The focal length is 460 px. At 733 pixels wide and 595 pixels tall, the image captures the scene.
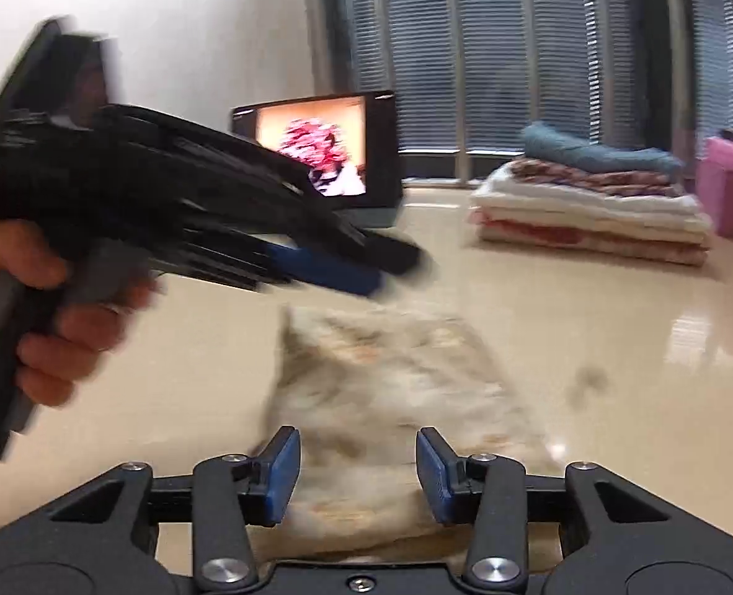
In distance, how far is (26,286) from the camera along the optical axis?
0.132 metres

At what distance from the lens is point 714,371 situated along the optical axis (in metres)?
0.251

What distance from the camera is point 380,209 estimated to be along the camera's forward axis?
0.692 metres

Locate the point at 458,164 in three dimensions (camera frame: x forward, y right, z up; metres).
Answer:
(0.812, 0.168, 0.245)

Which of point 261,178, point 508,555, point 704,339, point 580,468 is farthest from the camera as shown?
point 704,339

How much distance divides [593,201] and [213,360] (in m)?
0.409

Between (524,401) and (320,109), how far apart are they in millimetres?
616

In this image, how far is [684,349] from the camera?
28.1cm

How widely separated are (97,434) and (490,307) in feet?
1.004

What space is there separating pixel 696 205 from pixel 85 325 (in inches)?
21.54

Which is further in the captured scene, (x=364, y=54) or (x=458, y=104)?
(x=364, y=54)

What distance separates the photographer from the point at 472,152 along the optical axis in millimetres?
812

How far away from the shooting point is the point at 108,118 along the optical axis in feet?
0.366

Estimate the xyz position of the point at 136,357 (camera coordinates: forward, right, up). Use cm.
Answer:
(33.2, -18.2, -4.6)

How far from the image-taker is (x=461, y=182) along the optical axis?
0.812m

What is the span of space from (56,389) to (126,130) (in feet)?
0.332

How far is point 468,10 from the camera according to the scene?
71.2 cm

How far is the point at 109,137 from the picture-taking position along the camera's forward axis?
0.370ft

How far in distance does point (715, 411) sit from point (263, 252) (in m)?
0.269

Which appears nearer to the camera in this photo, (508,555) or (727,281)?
(508,555)

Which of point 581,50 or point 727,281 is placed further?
point 581,50

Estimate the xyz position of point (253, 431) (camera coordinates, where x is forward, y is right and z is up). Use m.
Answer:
(0.243, -0.063, -0.074)

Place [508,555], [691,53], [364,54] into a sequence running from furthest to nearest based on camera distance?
[364,54] → [691,53] → [508,555]
